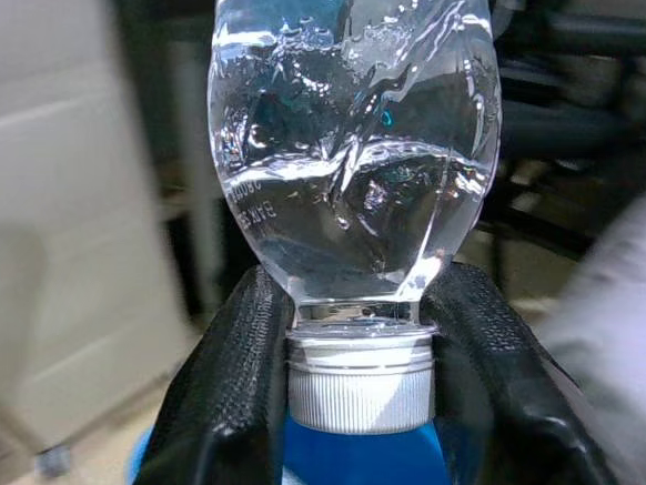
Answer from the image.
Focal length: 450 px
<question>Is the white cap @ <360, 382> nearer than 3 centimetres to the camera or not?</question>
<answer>no</answer>
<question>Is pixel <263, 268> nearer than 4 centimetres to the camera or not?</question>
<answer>no</answer>
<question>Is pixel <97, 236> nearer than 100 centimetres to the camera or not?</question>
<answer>yes</answer>
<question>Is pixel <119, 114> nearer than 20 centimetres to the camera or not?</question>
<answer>no</answer>
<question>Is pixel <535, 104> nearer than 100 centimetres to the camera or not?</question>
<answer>yes</answer>
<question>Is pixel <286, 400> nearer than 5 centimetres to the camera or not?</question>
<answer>no</answer>
